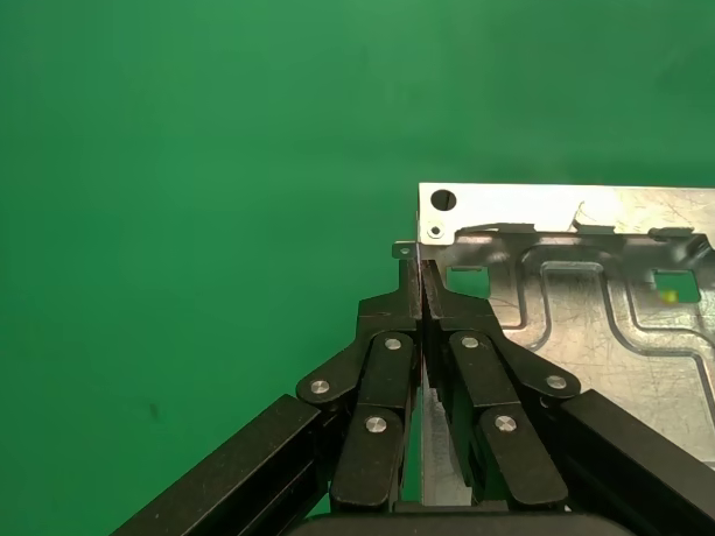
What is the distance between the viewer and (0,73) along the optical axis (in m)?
0.255

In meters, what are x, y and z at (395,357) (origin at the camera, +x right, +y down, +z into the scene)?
(0.009, 0.020, 0.111)

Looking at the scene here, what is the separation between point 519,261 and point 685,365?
60mm

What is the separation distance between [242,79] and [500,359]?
0.221 m

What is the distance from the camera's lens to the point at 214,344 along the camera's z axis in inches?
8.94

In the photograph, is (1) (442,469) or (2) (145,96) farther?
(2) (145,96)

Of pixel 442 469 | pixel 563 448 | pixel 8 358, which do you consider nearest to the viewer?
pixel 563 448

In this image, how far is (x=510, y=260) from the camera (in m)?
0.167

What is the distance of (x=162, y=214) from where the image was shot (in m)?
0.243

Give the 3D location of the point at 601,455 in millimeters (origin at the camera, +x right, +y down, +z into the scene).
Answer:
(43, 33, 86)

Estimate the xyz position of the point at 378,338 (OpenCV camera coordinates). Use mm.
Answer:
(5, 17, 119)

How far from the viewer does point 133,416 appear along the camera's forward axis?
0.702ft

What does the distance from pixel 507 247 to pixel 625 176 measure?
0.496 ft

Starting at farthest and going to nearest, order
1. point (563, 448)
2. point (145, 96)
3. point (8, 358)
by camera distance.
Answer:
point (145, 96), point (8, 358), point (563, 448)

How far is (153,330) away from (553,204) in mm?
171

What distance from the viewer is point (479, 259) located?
167 mm

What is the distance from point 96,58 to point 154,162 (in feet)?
0.217

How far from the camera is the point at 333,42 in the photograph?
11.28 inches

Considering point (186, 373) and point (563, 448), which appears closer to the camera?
point (563, 448)

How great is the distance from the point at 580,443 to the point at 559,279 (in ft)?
0.282

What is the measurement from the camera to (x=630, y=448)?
3.19 inches

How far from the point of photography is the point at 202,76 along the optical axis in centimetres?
27.1

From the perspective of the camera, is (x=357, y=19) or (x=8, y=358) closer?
(x=8, y=358)
